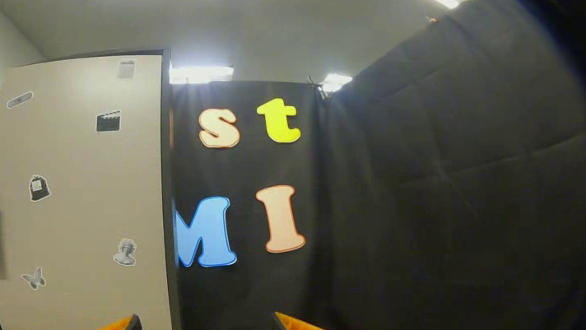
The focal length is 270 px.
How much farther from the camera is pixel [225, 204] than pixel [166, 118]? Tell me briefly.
by 0.657m
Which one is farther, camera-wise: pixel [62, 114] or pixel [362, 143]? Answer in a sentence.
Pixel [362, 143] is the farther one.
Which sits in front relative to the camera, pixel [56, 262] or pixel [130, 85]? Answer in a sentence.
Pixel [56, 262] is closest.
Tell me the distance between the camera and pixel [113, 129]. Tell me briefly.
Maybe 0.277m.
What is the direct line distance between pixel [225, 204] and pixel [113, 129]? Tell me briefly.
Around 0.731m.
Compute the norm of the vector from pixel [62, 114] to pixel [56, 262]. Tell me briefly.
Around 0.231m.
